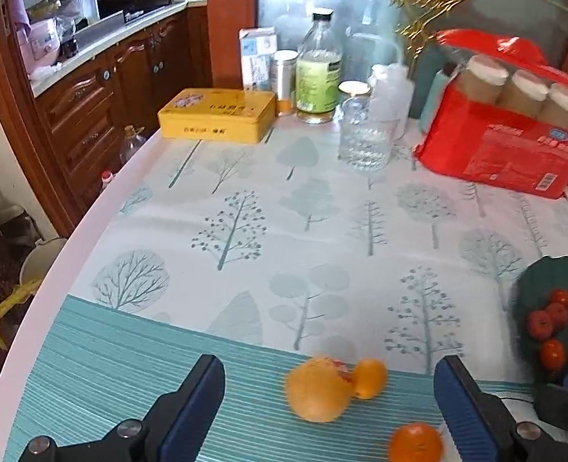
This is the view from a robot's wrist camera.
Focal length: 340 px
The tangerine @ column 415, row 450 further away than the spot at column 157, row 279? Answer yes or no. no
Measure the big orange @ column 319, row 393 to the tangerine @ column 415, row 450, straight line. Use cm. about 8.8 cm
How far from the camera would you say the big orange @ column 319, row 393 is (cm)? about 23.0 cm
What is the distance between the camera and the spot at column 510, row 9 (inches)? about 16.7 in
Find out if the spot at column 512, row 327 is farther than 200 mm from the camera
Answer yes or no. yes
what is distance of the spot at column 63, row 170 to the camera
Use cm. about 111.4 cm
